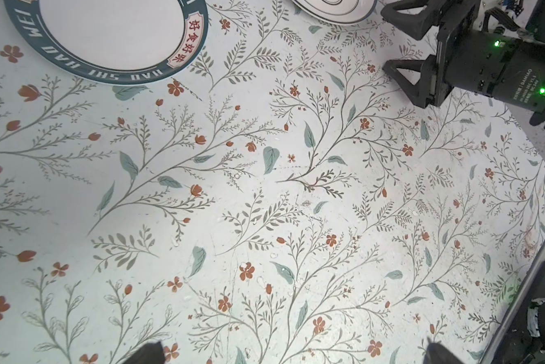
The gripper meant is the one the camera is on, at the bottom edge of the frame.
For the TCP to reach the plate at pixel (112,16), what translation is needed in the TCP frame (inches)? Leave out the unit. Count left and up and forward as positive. [+7.3, +4.8, +11.1]
